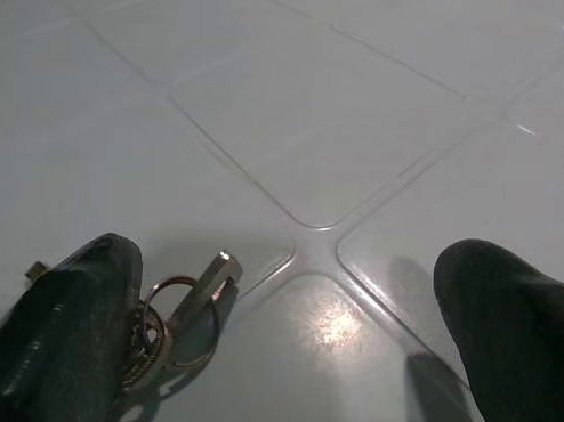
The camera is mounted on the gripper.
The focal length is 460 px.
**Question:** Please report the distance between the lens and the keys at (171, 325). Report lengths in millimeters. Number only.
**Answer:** 106

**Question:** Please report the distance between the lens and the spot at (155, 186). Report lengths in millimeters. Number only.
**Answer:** 153

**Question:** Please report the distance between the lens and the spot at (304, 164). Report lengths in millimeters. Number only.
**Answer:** 165

